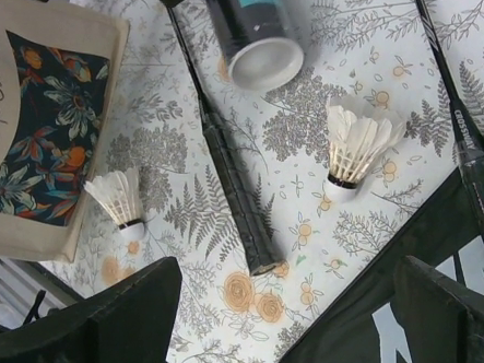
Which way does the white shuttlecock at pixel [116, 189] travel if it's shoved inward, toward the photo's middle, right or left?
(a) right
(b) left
(a) right

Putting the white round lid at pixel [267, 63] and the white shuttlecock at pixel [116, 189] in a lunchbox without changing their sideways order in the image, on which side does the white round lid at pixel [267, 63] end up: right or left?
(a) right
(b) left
(a) right

